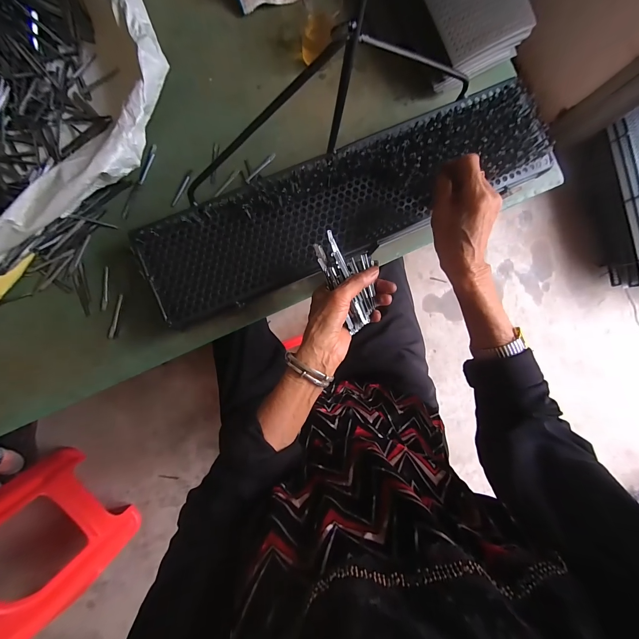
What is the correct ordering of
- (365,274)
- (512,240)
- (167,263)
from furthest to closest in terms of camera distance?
1. (512,240)
2. (167,263)
3. (365,274)

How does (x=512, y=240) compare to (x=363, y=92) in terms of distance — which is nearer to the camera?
(x=363, y=92)

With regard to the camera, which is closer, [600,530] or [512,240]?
[600,530]

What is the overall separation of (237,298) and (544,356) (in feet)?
4.411

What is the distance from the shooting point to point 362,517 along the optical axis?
0.240m

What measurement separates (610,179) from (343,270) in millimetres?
1354

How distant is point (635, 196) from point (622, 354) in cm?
70.1

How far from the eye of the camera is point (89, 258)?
1.430 feet

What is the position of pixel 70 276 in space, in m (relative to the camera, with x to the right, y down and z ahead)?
(-0.382, -0.066, 0.431)

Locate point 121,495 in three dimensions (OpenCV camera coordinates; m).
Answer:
(-0.686, 0.609, 0.972)

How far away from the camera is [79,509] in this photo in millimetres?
841

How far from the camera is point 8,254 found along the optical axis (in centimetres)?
41.3

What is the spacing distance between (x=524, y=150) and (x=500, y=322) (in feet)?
0.855

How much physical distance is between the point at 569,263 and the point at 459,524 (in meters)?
1.438

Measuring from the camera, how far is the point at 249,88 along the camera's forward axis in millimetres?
465

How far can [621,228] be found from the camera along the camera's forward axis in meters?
1.054

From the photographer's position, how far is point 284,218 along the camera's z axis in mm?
392

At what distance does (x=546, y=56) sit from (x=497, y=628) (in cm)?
164.8

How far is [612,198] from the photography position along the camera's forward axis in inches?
41.67

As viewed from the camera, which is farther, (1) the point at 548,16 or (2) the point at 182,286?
(1) the point at 548,16

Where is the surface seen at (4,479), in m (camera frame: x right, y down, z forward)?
(-1.002, 0.508, 0.893)

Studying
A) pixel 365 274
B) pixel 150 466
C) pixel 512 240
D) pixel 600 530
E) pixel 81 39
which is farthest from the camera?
pixel 512 240

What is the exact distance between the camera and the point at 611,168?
3.394 feet
